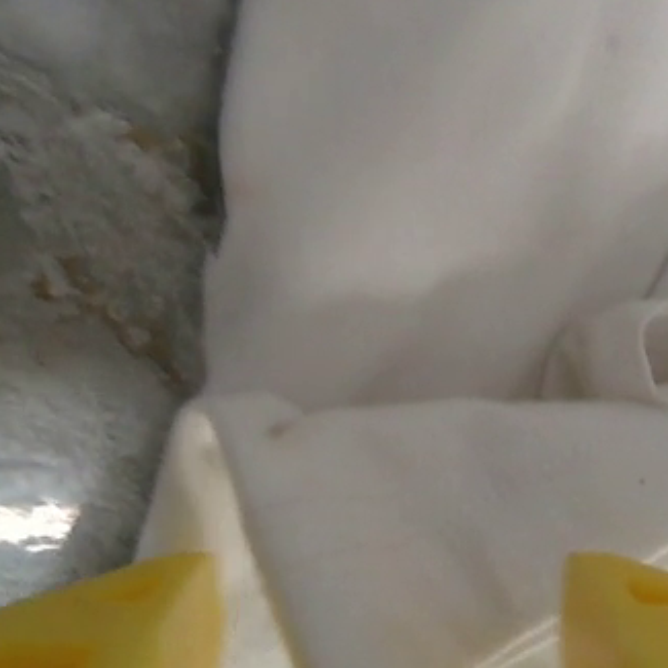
Which way and how far, horizontally and vertically, to line the fingers up with the cloth at [621, 251], in centimetres?
Answer: Move 3.7cm to the right and 2.2cm up to align with the cloth at [621, 251].
